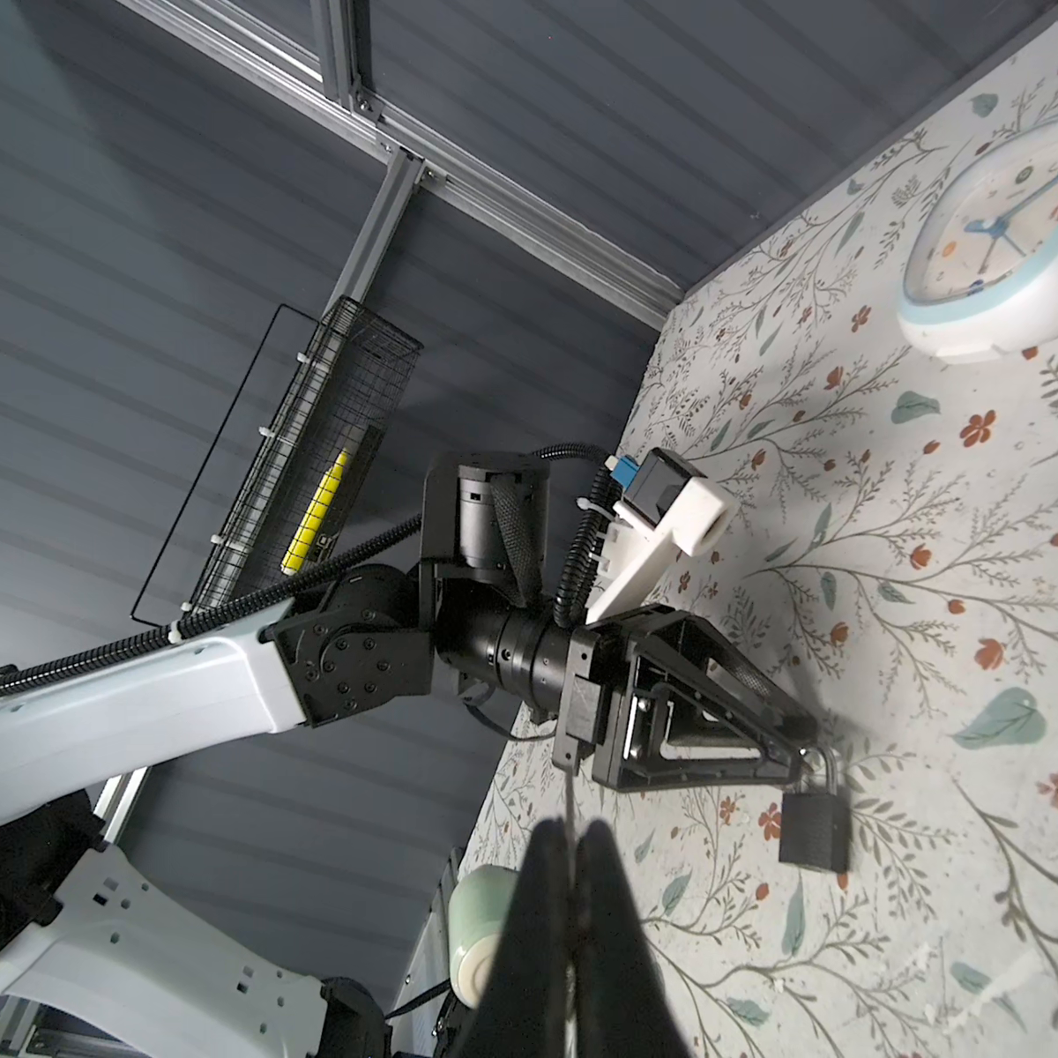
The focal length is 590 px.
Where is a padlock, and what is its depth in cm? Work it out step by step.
Pixel: (814, 809)
Opposite edges: (782, 807), (849, 811)
Size in pixels = √((849 − 782)² + (811 − 807)²) = 67 px
Actual size ≈ 3.0 cm
Depth = focal length × actual size / size in pixels = 590 × 3.0 / 67 = 26.4 cm
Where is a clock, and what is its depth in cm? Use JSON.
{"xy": [1031, 244], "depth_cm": 24.0}
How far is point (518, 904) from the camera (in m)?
0.075
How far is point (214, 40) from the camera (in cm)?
66.0
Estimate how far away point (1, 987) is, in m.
0.325
